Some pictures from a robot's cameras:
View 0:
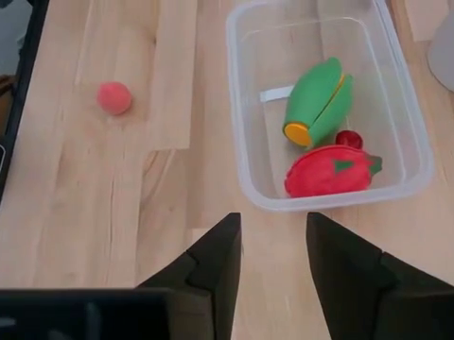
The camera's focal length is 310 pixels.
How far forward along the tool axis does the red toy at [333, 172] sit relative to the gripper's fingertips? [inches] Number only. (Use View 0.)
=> 4.6
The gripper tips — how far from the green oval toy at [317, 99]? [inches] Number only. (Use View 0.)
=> 6.5
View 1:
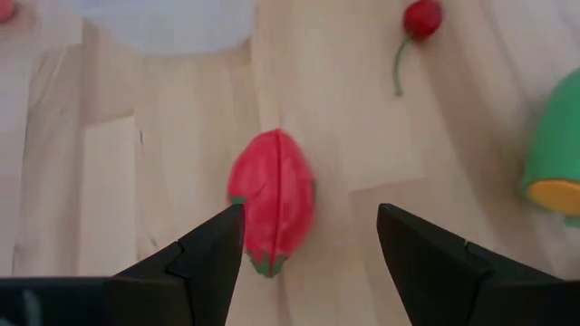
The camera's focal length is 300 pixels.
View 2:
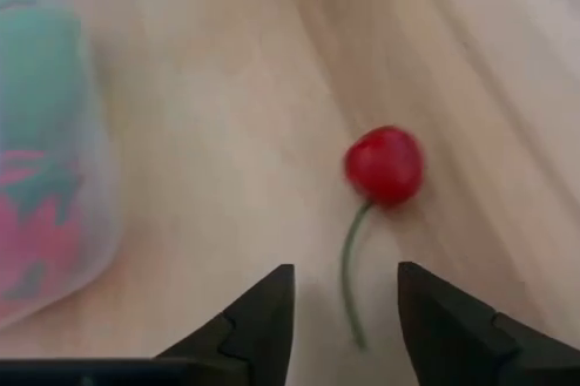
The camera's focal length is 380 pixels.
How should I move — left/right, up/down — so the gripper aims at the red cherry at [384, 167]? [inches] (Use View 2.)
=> right 0.3, up 1.2
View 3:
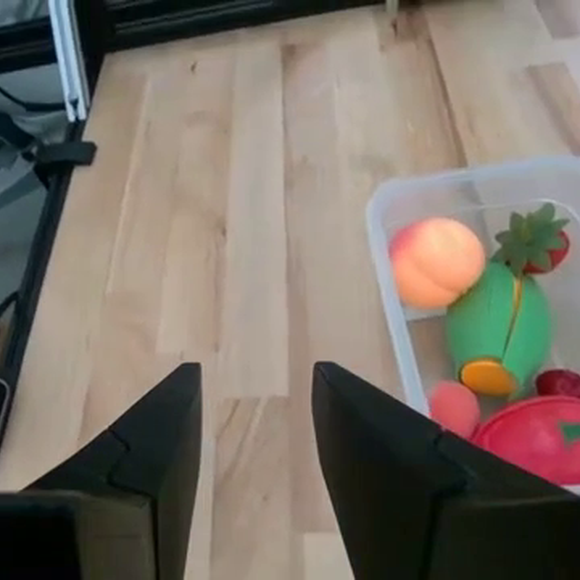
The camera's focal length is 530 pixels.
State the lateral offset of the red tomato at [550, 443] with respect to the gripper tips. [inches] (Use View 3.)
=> right 5.5
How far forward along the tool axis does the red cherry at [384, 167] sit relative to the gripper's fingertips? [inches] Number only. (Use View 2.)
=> 0.4
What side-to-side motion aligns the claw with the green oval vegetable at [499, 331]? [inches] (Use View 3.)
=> right 5.2
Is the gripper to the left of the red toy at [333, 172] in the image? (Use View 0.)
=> Yes.
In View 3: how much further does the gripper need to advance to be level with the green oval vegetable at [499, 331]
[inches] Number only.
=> 5.8
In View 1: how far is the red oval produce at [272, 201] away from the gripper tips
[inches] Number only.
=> 1.4
